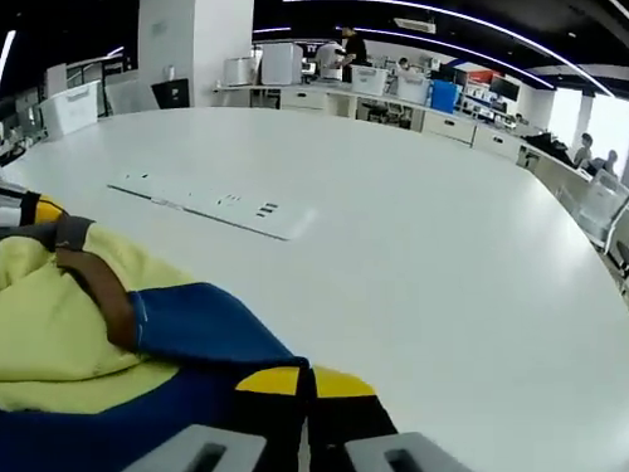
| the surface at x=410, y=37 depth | 463.1 cm. |
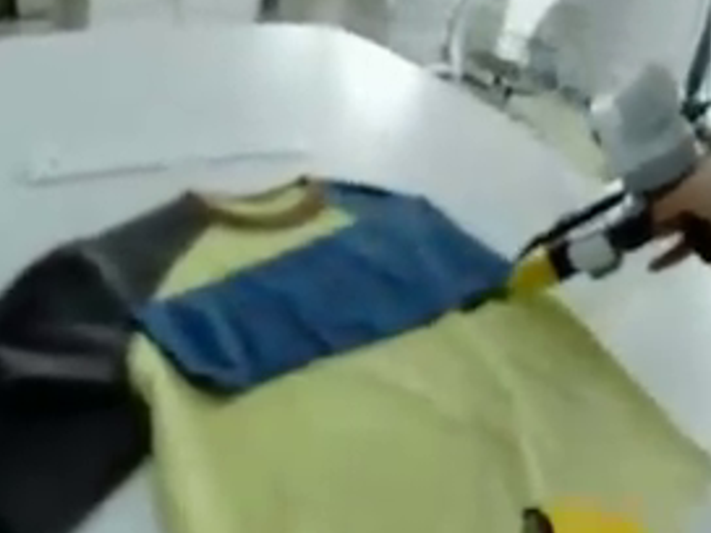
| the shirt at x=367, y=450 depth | 29.4 cm. |
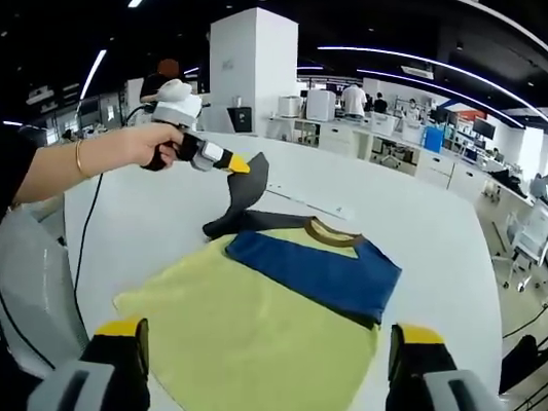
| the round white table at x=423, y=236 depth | 45.5 cm. |
